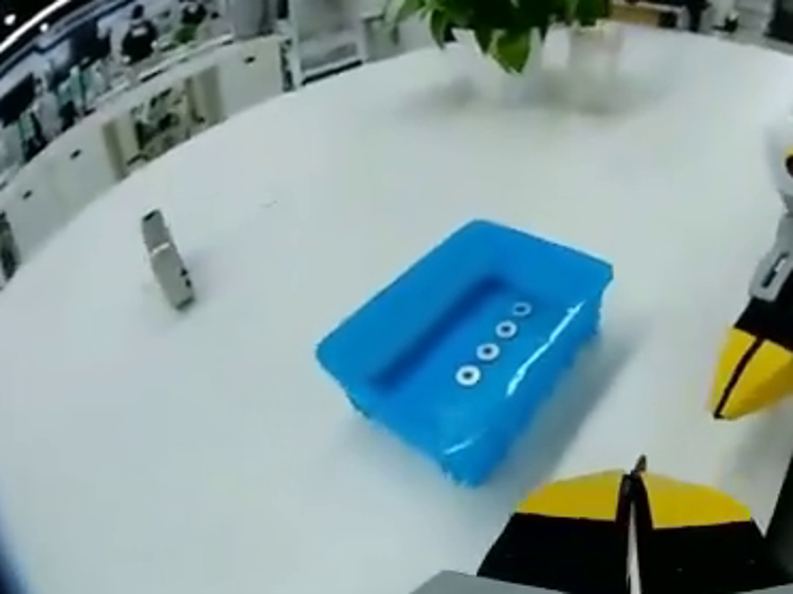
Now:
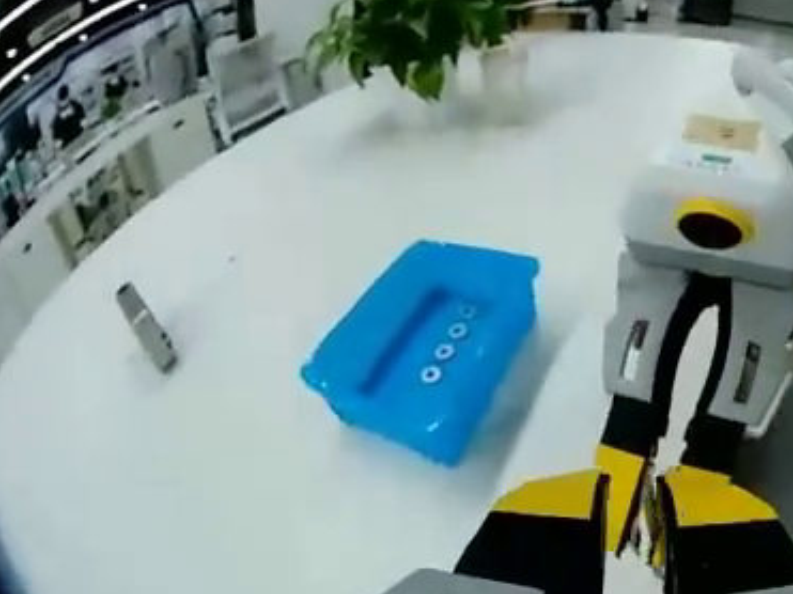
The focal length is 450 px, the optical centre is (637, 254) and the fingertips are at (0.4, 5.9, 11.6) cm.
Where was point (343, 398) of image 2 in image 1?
[360, 387]
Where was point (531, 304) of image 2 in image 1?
[594, 313]
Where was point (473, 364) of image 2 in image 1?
[518, 371]
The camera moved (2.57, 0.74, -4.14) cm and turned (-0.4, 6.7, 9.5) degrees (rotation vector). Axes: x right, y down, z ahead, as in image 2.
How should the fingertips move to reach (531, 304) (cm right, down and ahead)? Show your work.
Match in image 1: (594, 313)
Lens distortion: too large to triangulate
Depth by eye ≈ 34.6 cm
Right of the camera ≈ -8.4 cm
Down from the camera ≈ 4.0 cm
Offset = (right, down, depth) − fingertips = (-8.4, 4.0, 34.6) − (0.4, 5.9, 11.6) = (-8.8, -1.9, 23.0) cm
Would the fingertips close on that exact spot? no
